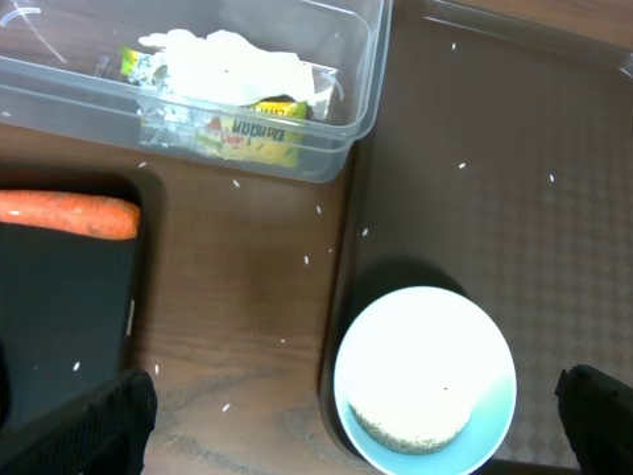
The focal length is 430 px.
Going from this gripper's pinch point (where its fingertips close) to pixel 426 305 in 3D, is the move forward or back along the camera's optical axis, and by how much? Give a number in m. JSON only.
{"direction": "forward", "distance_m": 0.194}

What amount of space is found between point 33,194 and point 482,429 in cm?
34.0

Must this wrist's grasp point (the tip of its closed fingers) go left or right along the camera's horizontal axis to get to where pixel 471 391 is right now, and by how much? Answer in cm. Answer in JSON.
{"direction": "right", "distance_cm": 10.0}

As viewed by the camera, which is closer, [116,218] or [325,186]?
[116,218]

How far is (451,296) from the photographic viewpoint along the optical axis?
283 mm

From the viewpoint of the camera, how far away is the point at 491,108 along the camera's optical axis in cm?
38.1

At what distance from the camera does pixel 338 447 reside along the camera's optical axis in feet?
0.97

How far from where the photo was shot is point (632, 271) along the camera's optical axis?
0.35 m

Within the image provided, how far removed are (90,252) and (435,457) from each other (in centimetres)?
27.7

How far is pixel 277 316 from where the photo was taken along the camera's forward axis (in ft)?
1.04

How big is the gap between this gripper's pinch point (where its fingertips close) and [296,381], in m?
0.22

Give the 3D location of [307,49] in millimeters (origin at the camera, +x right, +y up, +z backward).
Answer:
(-7, 161, -370)

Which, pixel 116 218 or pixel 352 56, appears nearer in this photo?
pixel 116 218

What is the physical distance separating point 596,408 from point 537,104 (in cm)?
38.2

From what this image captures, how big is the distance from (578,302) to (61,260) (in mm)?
396

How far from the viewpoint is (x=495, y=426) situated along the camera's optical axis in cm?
26.5

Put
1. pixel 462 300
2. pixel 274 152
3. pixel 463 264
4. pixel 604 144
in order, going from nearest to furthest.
1. pixel 462 300
2. pixel 274 152
3. pixel 463 264
4. pixel 604 144

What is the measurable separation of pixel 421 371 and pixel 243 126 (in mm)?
205

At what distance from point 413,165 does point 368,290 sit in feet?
0.38

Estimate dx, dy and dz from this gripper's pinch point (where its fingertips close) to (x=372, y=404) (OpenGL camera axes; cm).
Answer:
(3.0, -8.2, -19.8)

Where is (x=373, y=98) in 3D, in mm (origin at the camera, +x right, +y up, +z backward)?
(36, 87, -265)

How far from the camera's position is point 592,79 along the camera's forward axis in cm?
40.2

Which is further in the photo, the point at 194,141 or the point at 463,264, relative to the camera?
the point at 463,264

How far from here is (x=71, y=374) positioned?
29.4 centimetres

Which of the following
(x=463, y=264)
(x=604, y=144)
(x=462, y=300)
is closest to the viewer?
(x=462, y=300)

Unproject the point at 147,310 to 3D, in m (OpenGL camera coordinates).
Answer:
(-0.118, -0.051, -0.313)

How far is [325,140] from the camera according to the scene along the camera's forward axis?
0.27m
